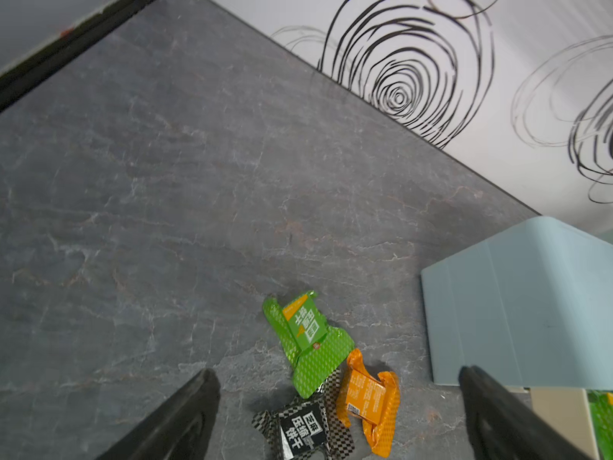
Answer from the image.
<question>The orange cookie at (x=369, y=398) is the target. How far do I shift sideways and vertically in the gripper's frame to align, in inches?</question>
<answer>The gripper should go 1.2 in right and 6.1 in down.</answer>
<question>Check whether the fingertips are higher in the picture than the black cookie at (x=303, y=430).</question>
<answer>Yes.</answer>
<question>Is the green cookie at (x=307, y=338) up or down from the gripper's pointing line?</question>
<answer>To aim directly at the green cookie at (x=307, y=338), the end effector must shift, in its own frame, down.</answer>
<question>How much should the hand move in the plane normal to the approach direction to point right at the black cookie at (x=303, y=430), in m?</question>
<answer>In the gripper's own frame, pointing the fingers straight at the black cookie at (x=303, y=430) calls for a shift of 0.029 m left and 0.141 m down.</answer>
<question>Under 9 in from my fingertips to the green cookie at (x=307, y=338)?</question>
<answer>yes</answer>
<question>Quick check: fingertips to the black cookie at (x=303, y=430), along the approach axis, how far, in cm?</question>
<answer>Estimated 5.6 cm.</answer>
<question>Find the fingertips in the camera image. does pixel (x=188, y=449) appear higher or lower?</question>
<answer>In the camera image, pixel (x=188, y=449) appears lower than the fingertips.</answer>
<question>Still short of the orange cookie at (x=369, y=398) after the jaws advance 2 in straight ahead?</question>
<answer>yes</answer>
